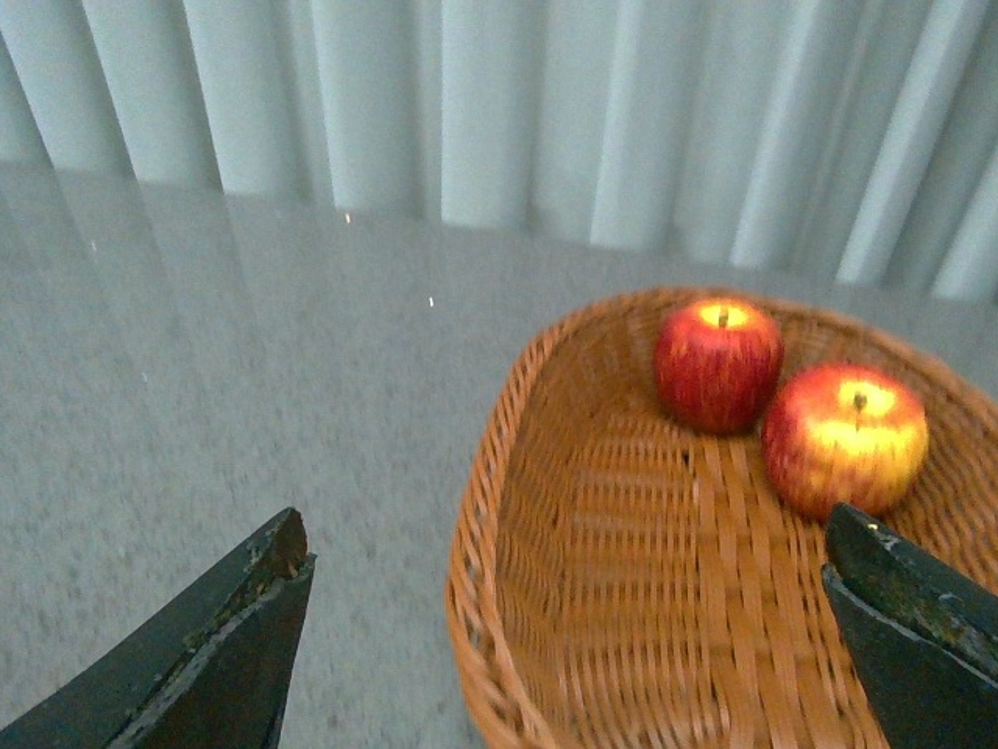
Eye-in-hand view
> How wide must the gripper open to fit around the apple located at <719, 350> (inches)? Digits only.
2.6
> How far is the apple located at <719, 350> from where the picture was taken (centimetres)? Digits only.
31.9
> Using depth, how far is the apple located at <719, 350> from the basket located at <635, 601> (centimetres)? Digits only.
13.4
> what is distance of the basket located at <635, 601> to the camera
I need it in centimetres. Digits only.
26.8
